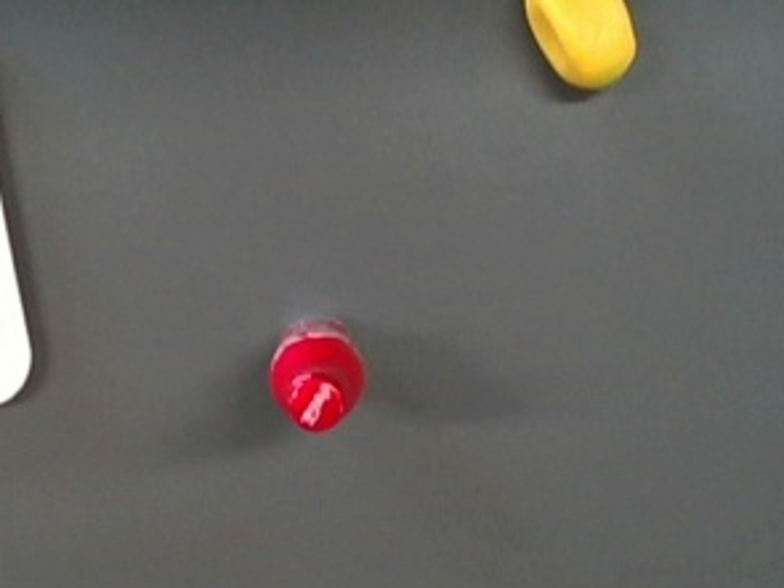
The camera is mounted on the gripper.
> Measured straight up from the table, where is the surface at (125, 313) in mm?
0 mm
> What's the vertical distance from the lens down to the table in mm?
658 mm
